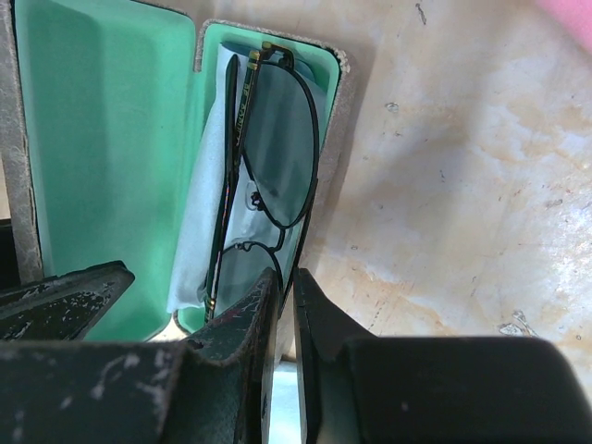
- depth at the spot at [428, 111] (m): 0.13
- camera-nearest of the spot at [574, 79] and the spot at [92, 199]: spot at [574, 79]
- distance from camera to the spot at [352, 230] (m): 0.15
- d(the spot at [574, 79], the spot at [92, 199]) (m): 0.17
